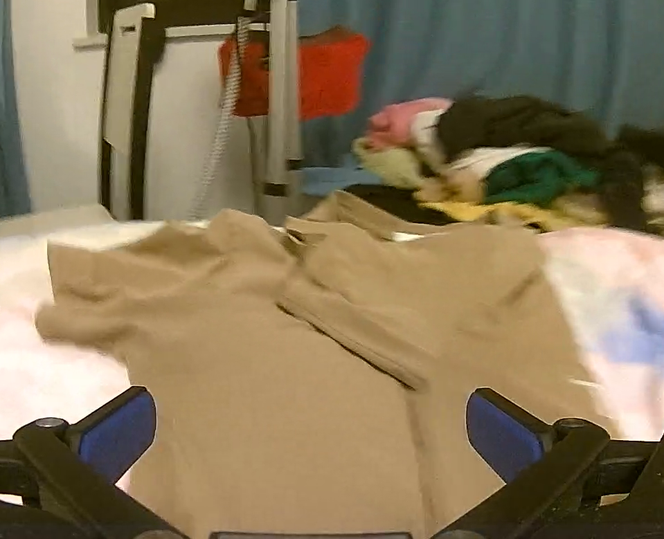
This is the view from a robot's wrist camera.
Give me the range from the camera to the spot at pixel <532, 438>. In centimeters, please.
The depth of the spot at pixel <532, 438> is 10.0 centimeters.
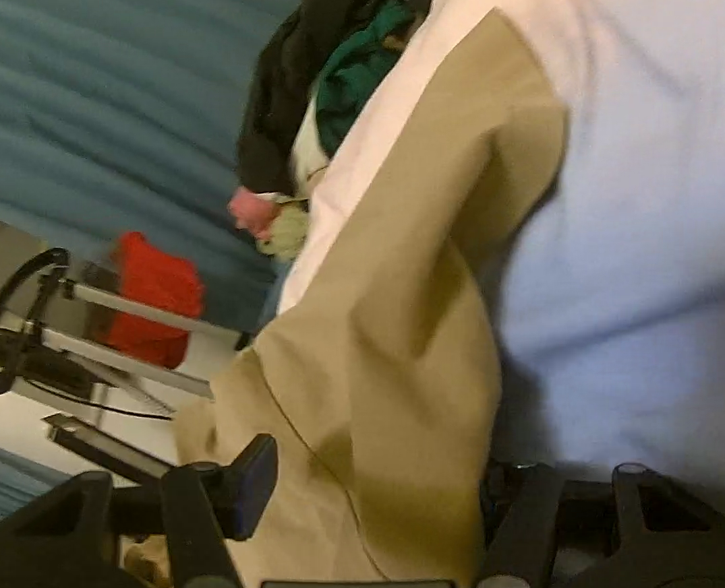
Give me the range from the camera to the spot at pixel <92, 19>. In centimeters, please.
The depth of the spot at pixel <92, 19> is 101.1 centimeters.
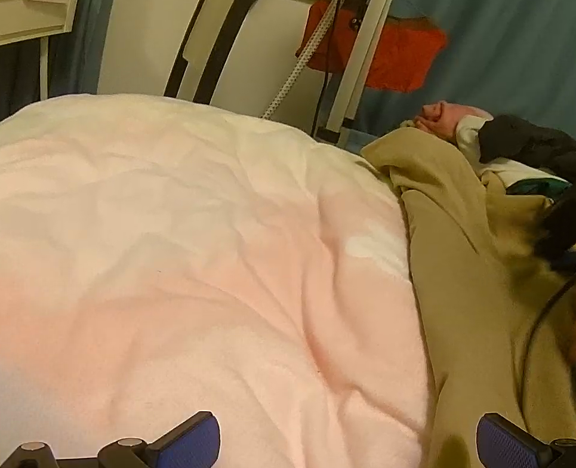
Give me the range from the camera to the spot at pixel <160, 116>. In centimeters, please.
The depth of the spot at pixel <160, 116> is 42.1 centimeters.
